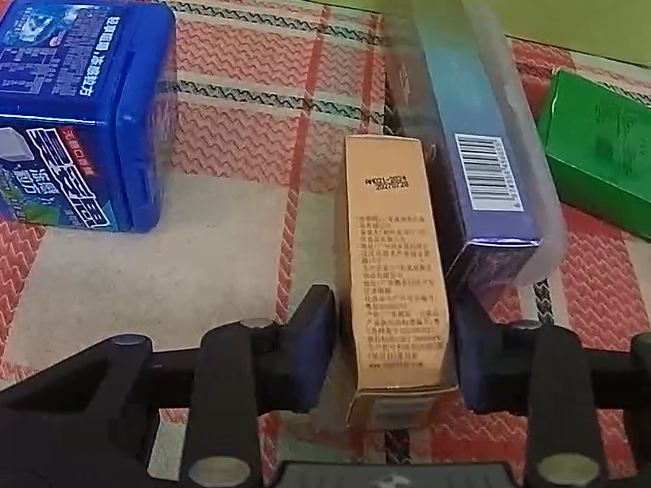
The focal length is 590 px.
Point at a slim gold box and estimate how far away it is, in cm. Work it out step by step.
Pixel: (395, 254)
Edges: (346, 284), (444, 277)
Size in the image = sqrt((444 - 346)**2 + (284 - 277)**2) = 98 px
Real size ~ 2.3 cm
Distance = focal length * real size / size in the image = 590 * 2.3 / 98 = 13.8 cm
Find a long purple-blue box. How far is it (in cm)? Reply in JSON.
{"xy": [465, 127], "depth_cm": 17.8}
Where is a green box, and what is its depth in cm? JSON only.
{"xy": [612, 159], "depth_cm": 21.8}
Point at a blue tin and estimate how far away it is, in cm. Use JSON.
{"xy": [71, 111], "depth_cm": 13.4}
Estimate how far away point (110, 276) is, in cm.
16.1
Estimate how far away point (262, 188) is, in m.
0.20
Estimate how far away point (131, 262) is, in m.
0.17
